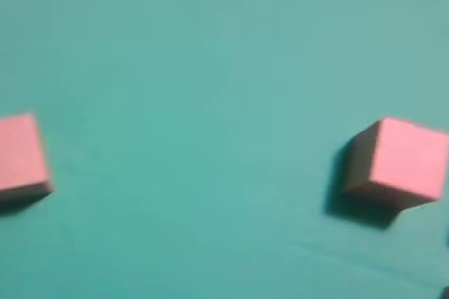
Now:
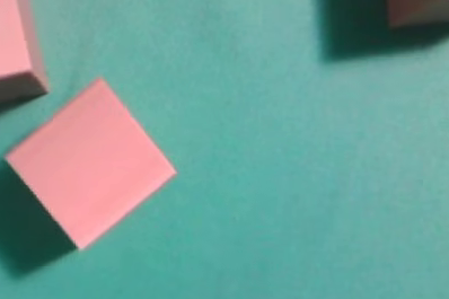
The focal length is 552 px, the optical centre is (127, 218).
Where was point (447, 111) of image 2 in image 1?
[44, 238]
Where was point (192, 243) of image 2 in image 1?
out of view
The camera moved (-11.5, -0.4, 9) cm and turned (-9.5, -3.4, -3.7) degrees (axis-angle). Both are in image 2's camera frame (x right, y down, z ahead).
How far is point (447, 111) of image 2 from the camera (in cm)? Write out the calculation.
Same point in image 1: (44, 238)
Lens distortion: small
Corrected for the turn = (44, 238) rotated by (9.5, 3.4, 3.7) degrees = (79, 142)
Disparity in x = 79 - 447 = -368 px
Pixels from centre = 79 - 127 = -48 px
Depth = (focal length * move right - pixels from centre * move ahead) / disparity = (552 * (-11.5) - (-48) * 9) / (-368) = (-6348 - (-432)) / (-368) = -5916 / (-368) = 16.1 cm
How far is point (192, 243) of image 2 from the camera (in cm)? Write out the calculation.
Same point in image 1: out of view, so can't triangulate
Depth by eye ~ 16.4 cm
